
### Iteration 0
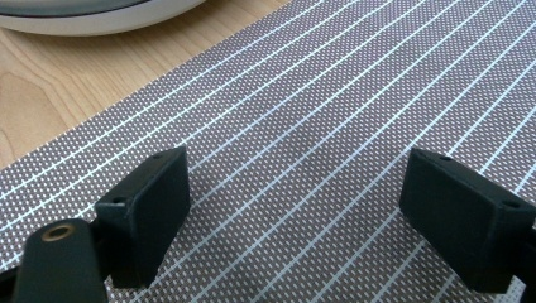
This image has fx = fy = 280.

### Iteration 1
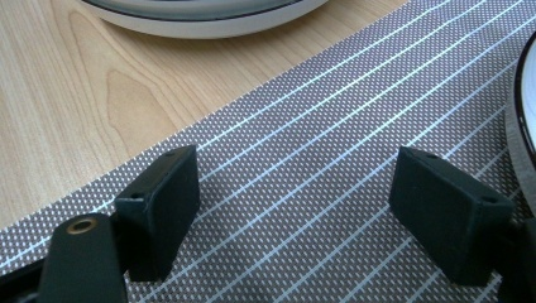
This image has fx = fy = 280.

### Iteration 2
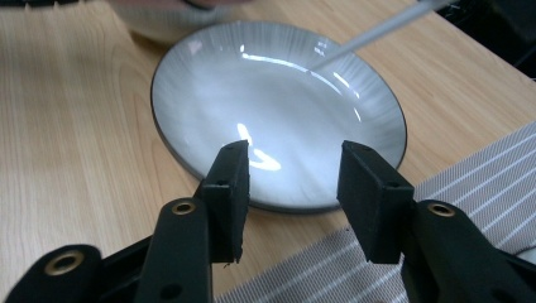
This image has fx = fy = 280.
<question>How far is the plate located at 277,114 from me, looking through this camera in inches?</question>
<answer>I'd estimate 8.5 inches.</answer>
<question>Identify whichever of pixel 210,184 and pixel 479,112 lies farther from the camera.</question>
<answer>I think pixel 479,112.</answer>
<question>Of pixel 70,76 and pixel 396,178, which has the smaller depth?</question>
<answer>Pixel 396,178, it seems.</answer>
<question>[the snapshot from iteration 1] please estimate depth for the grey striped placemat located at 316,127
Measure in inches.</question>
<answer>Its depth is about 4.7 inches.</answer>
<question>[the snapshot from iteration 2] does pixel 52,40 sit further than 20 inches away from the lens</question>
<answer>No.</answer>
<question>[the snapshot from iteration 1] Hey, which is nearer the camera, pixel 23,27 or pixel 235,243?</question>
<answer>Pixel 235,243.</answer>
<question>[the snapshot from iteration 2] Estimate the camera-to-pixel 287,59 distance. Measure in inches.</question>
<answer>Maybe 9.9 inches.</answer>
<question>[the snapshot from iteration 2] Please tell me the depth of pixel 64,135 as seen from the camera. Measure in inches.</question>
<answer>It's roughly 7.3 inches from the lens.</answer>
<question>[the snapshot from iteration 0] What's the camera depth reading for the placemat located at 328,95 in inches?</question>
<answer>Maybe 5.0 inches.</answer>
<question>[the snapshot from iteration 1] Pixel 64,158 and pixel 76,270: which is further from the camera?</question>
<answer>pixel 64,158</answer>
